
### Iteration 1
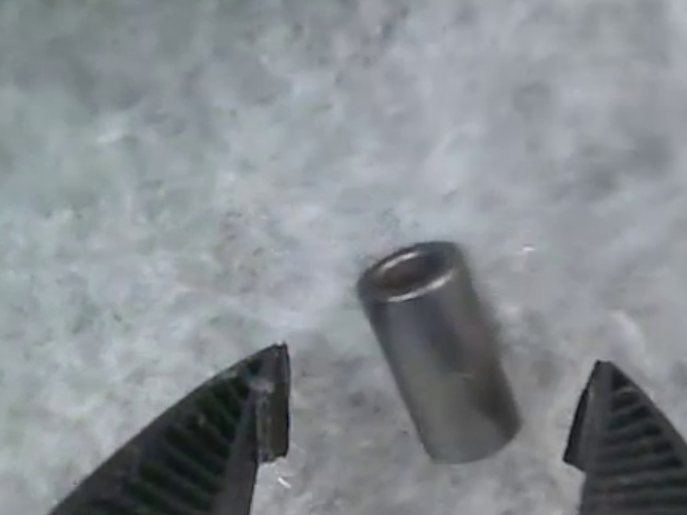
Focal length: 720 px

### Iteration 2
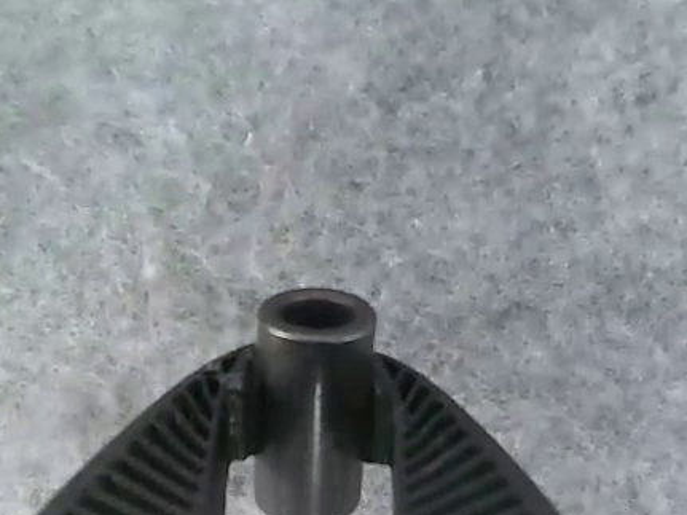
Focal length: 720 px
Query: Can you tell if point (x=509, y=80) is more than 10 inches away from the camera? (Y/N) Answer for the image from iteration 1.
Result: N
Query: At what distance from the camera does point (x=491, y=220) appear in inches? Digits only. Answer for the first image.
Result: 5.7
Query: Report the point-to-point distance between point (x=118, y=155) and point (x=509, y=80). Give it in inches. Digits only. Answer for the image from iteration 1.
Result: 2.9
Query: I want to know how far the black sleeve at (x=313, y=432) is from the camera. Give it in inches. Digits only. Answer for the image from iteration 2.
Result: 4.6
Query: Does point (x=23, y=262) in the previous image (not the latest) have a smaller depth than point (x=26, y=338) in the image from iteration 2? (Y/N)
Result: Y
